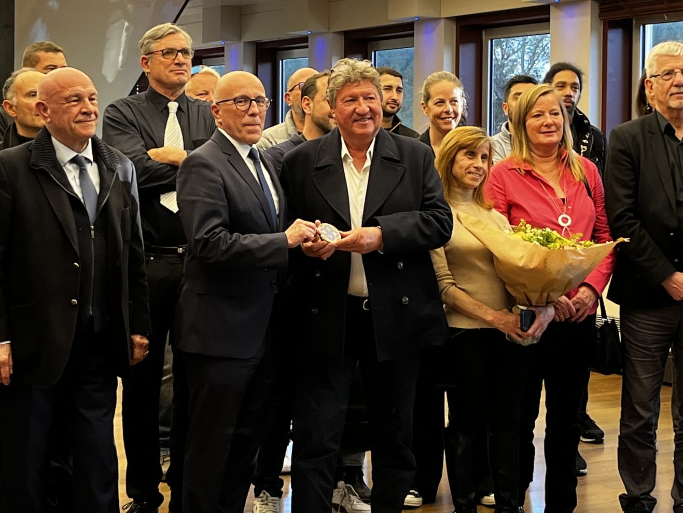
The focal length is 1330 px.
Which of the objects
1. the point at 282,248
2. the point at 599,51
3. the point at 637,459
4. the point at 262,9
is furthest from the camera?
the point at 262,9

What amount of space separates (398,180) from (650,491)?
5.18 ft

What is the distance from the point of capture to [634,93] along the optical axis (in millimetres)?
9316

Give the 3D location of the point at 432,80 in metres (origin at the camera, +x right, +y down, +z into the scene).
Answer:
(0.38, -0.74, 5.55)

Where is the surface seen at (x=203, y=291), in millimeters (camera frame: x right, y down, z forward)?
(-426, 106, 4128)

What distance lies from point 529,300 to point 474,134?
2.00 feet

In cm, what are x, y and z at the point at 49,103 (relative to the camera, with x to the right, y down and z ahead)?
(-87, -46, 399)

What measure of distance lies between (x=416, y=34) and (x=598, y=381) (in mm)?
3915

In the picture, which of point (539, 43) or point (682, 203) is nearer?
point (682, 203)

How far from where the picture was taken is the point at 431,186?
4.35 meters

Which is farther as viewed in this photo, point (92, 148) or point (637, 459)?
point (637, 459)

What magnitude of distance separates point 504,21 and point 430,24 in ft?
2.27

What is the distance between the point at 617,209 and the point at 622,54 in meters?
4.96

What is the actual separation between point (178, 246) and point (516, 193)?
4.20 feet

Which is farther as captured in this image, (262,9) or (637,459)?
(262,9)

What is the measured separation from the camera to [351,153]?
14.3ft

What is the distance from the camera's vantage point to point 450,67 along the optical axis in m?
10.9

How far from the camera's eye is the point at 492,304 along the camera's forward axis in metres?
4.55

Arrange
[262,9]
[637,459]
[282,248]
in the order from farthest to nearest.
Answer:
1. [262,9]
2. [637,459]
3. [282,248]

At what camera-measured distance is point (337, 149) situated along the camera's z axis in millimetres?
4348

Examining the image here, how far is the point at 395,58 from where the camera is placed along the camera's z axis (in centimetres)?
1200

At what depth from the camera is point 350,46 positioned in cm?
1230

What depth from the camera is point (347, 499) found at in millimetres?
5240
